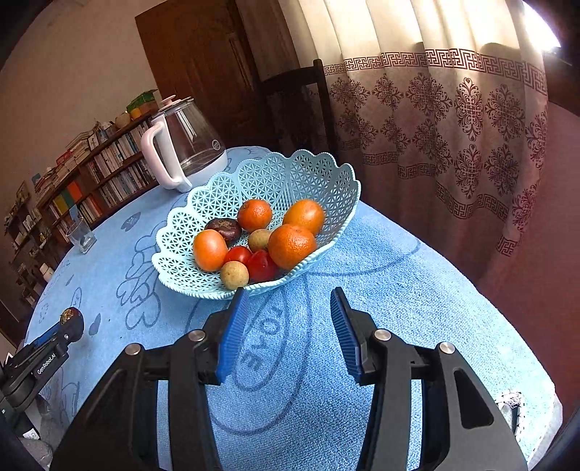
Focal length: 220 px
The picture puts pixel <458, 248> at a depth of 54.7 cm.
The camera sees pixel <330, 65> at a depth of 78.7 cm.
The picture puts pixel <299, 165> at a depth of 27.2 cm.
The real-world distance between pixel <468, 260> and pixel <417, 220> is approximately 28.4 cm.
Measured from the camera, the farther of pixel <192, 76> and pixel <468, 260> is pixel <192, 76>.
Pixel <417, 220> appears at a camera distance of 78.6 cm.
